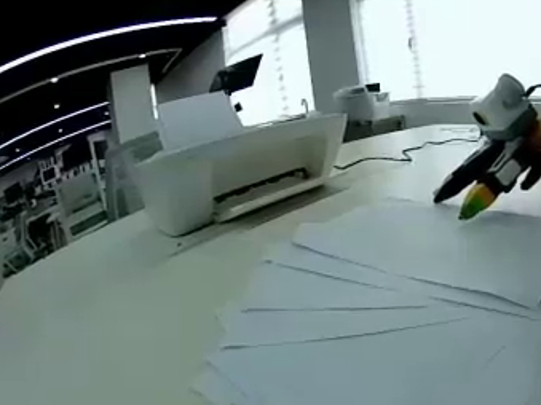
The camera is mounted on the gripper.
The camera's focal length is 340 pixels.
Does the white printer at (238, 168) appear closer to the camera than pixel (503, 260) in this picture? no
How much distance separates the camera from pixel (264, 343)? Pixel (264, 343) lies at roughly 239 millimeters from the camera.
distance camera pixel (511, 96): The scene depth at pixel (511, 96) is 324 millimeters.
